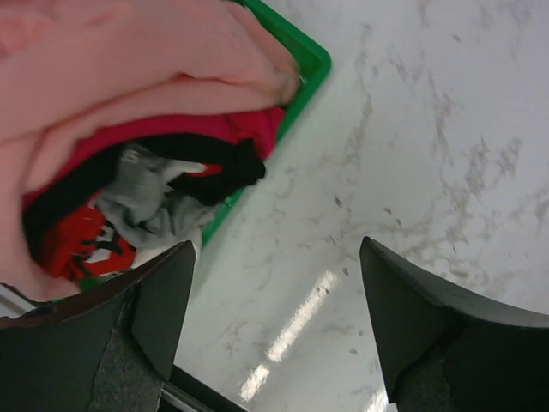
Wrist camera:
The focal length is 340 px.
Between the spot at [514, 294] and the spot at [262, 52], which is at greater depth?

the spot at [514, 294]

Between the spot at [457, 294] and the spot at [428, 117], which is at greater depth?

the spot at [428, 117]

Camera-to-spot at [401, 152] range? Use cm. No need to be exact.

about 41 cm

I want to know how far the spot at [340, 388] is from the camera. Use cm. No need to be exact.

about 43 cm

How far back from the lens is the spot at [332, 94]? Use cm. No need to be exact.

about 40 cm

How far is the spot at [401, 152] from the spot at [262, 52]? Use cm. No need to be exact.

about 21 cm

